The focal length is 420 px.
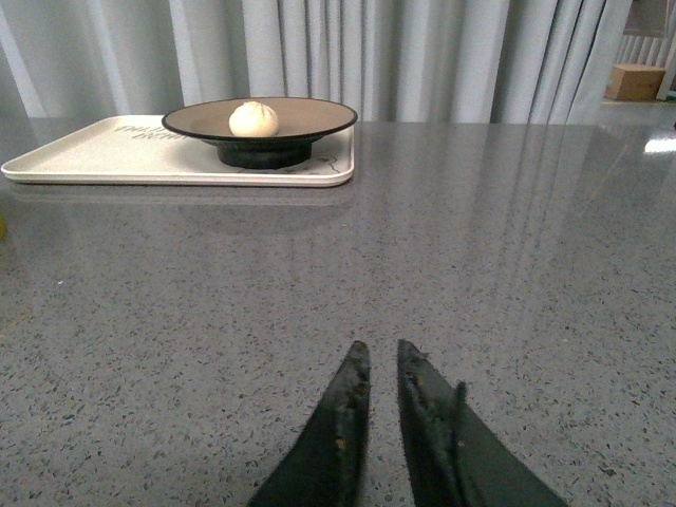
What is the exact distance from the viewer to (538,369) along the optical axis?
215 millimetres

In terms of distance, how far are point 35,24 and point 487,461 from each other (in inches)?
34.39

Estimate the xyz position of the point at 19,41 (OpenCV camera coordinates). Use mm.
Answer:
(-502, -341, 656)

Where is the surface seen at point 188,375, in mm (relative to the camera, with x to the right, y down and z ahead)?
(-75, 58, 208)

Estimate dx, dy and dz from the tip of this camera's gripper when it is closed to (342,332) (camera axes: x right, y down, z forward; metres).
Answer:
(-0.006, 0.019, 0.139)

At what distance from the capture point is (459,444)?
0.07 m

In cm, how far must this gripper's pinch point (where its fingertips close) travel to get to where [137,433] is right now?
13.4

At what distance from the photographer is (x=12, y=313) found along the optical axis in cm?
25.0

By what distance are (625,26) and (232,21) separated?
0.60 m

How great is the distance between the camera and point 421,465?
7.9 cm

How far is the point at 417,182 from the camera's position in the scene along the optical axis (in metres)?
0.45

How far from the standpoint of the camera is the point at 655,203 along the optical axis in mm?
409

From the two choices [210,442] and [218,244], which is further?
[218,244]

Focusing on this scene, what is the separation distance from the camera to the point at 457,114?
2.319 feet

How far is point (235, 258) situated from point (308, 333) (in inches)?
4.00

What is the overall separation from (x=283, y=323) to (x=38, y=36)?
2.392ft

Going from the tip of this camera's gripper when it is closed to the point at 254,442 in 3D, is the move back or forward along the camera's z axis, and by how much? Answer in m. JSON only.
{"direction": "forward", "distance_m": 0.076}

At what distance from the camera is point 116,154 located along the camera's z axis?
51.6 cm

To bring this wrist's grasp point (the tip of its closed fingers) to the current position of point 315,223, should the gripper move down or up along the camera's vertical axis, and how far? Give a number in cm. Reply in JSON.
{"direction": "up", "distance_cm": 5.2}

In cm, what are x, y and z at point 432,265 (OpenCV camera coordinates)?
(6.8, 0.5, 30.4)

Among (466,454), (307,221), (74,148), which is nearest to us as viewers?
(466,454)

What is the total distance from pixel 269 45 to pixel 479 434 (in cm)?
69.3

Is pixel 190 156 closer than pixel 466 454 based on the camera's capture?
No

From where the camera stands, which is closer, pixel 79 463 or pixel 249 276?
pixel 79 463

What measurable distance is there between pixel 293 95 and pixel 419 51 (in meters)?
0.21

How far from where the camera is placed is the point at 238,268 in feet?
0.97

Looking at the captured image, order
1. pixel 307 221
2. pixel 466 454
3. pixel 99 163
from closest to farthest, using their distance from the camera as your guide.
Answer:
pixel 466 454, pixel 307 221, pixel 99 163
